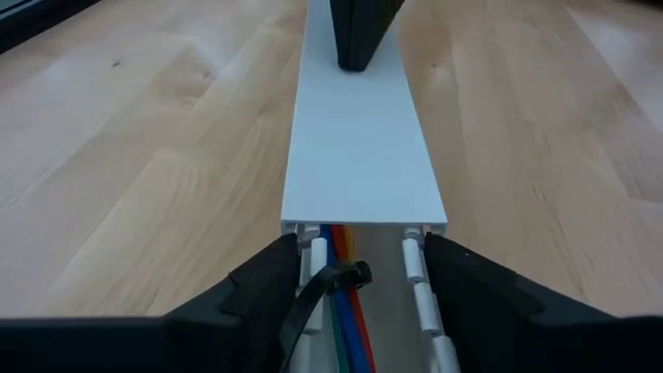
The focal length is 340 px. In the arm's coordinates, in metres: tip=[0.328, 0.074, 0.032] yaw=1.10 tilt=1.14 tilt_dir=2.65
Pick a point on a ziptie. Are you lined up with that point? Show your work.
Ziptie: pixel (332, 285)
Going straight down, the gripper lands at: (364, 248)
Offset right in the image ≈ -0.010 m
Offset up in the image ≈ -0.013 m
Image right, in the arm's axes = (cos(yaw), sin(yaw)) = (cos(1.10), sin(1.10)) = (0.454, 0.891)
Image up, in the arm's axes = (-sin(yaw), cos(yaw)) = (-0.891, 0.454)
Move = offset right × image right + offset up × image up = -0.010 × (0.454, 0.891) + (-0.013) × (-0.891, 0.454) = (0.007, -0.015) m
New position = tip + move = (0.328, 0.074) + (0.007, -0.015) = (0.335, 0.059) m
Distance to move = √(0.007² + (-0.015)²) = 0.017 m
Lined up (within 0.02 m)? 0.017 < 0.02, so yes
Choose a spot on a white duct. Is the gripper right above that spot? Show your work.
White duct: pixel (363, 135)
Going straight down, the gripper lands at: (364, 248)
Offset right in the image ≈ 0.001 m
Offset up in the image ≈ 0.042 m
Image right, in the arm's axes = (cos(yaw), sin(yaw)) = (cos(1.10), sin(1.10)) = (0.454, 0.891)
Image up, in the arm's axes = (-sin(yaw), cos(yaw)) = (-0.891, 0.454)
Move = offset right × image right + offset up × image up = 0.001 × (0.454, 0.891) + 0.042 × (-0.891, 0.454) = (-0.037, 0.020) m
New position = tip + move = (0.328, 0.074) + (-0.037, 0.020) = (0.291, 0.094) m
Distance to move = √((-0.037)² + 0.020²) = 0.042 m
Lined up (within 0.02 m)? 0.042 ≥ 0.02, so no
